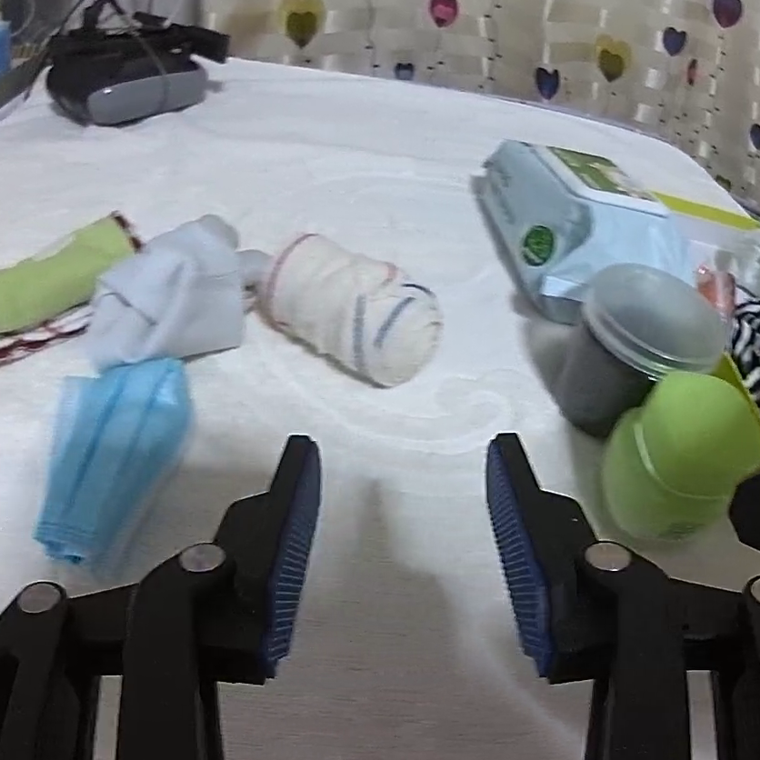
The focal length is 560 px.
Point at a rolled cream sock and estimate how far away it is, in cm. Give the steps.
Location: (352, 315)
Endpoints: (272, 262), (433, 356)
Apparent span = √((433 − 272)² + (356 − 262)²) = 186 px
Real span ≈ 8.1 cm
Distance = focal length × real span ÷ apparent span = 560 × 8.1 ÷ 186 = 24.4 cm
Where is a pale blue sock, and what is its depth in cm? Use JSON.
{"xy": [170, 302], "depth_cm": 20.0}
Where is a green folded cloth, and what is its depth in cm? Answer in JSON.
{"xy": [29, 293], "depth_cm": 20.5}
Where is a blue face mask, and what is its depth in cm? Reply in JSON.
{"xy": [115, 461], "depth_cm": 15.6}
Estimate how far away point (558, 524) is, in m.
0.088
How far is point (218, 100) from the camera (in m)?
0.478
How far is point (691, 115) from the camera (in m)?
0.856
